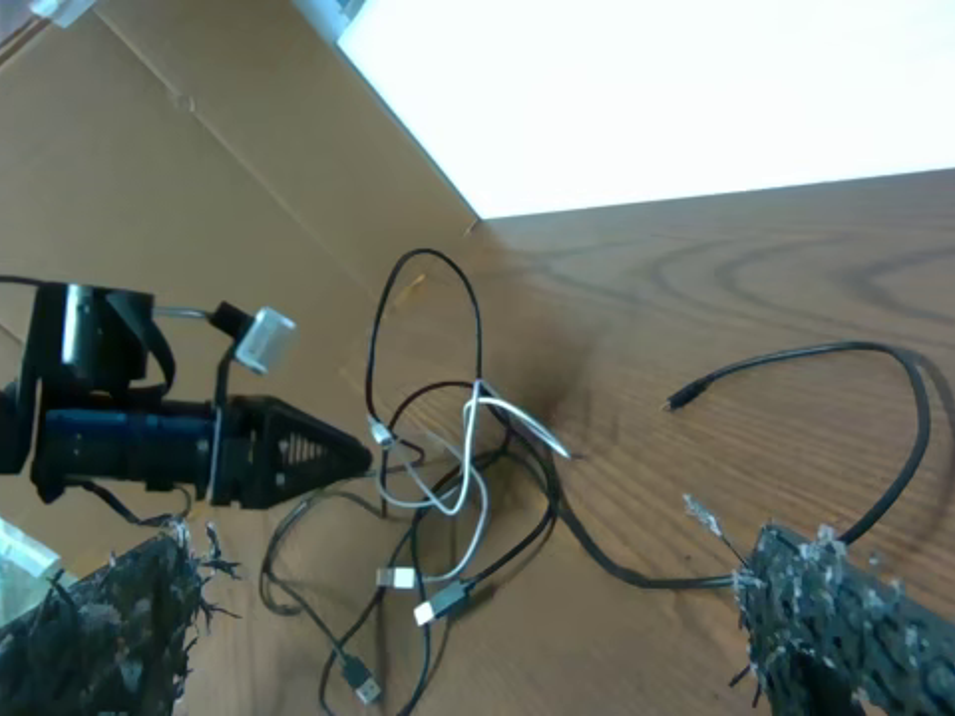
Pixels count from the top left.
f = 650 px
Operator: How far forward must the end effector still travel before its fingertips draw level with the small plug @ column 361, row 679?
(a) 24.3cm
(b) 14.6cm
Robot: a
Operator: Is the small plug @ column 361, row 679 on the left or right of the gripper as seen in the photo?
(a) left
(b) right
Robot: a
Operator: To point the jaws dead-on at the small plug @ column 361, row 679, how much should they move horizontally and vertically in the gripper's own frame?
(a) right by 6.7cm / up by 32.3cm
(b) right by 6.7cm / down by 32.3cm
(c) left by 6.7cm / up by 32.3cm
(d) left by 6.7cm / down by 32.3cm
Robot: d
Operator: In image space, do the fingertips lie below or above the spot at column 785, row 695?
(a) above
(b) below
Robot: a
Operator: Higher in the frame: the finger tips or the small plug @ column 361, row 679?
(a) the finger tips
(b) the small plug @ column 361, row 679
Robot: a
